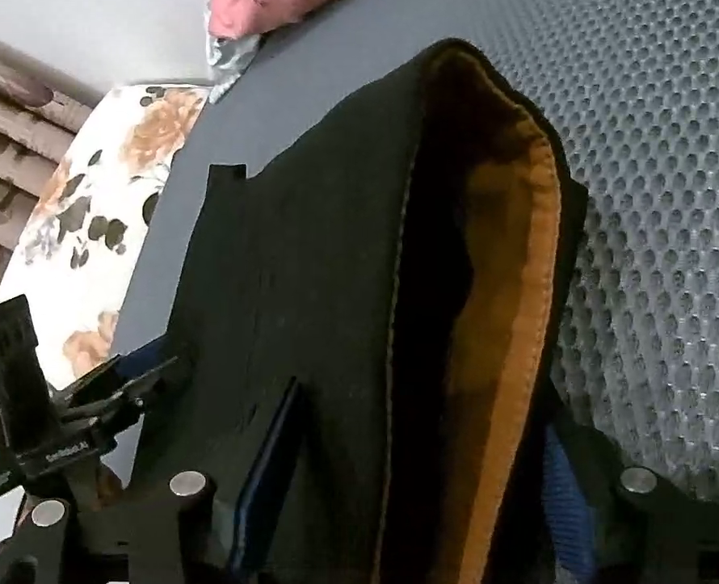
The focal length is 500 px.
<question>Guess how far the floral sheet located at 90,228 is from the lens.
Options: 3.4 inches | 28.6 inches | 6.9 inches | 14.1 inches</question>
<answer>28.6 inches</answer>
<question>Guess how far the spot at pixel 336,61 is from the lens.
Options: 12.4 inches | 6.2 inches | 3.1 inches</question>
<answer>12.4 inches</answer>
<question>Guess how far the spot at pixel 620,329 is from the lens.
Options: 4.1 inches | 5.9 inches</question>
<answer>4.1 inches</answer>
